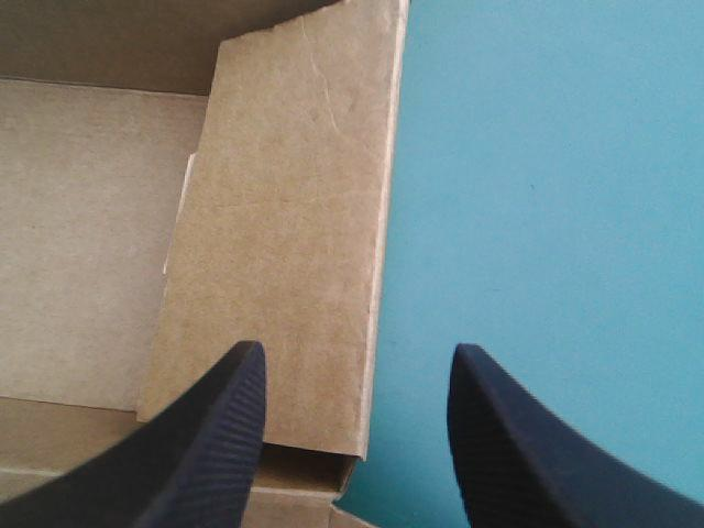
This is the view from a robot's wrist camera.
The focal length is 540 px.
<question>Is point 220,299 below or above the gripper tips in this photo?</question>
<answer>above</answer>
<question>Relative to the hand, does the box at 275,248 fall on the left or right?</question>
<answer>left</answer>
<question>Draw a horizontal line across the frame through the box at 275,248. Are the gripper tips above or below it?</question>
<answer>below</answer>
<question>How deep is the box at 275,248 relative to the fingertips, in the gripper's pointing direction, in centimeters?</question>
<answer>about 8.9 centimeters</answer>
